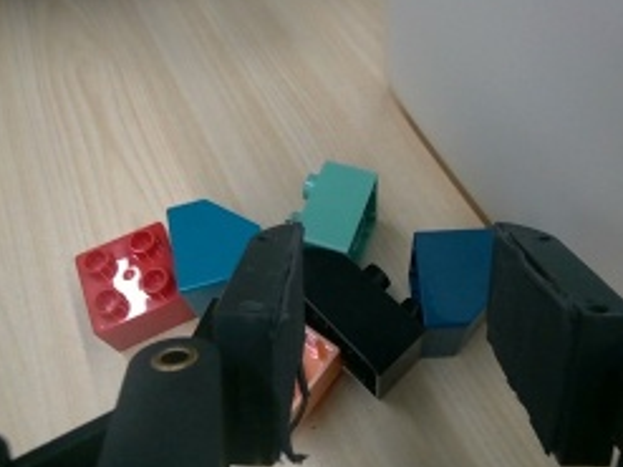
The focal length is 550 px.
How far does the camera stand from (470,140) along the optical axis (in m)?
0.176

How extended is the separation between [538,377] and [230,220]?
11.9 centimetres

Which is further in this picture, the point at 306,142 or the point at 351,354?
the point at 306,142

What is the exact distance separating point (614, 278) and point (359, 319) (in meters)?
0.069

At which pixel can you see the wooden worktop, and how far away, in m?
[94, 117], 0.249 m

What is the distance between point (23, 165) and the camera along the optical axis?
0.784ft

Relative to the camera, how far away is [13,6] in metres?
0.293

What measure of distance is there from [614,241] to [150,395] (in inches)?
4.51

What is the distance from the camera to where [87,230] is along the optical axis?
0.721ft

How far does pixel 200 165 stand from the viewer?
23.0cm

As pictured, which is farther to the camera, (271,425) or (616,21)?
(616,21)

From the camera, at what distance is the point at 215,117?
0.794 feet

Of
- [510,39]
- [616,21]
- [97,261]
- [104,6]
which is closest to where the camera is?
[616,21]

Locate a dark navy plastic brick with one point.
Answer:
[452,281]

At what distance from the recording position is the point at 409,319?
0.156 metres

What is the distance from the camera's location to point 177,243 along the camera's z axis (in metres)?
0.176

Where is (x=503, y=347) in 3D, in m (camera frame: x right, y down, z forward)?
(0.032, 0.019, 0.091)

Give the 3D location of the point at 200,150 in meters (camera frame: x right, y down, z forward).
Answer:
(-0.046, -0.035, 0.234)

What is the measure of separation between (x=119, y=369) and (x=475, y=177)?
13.8cm
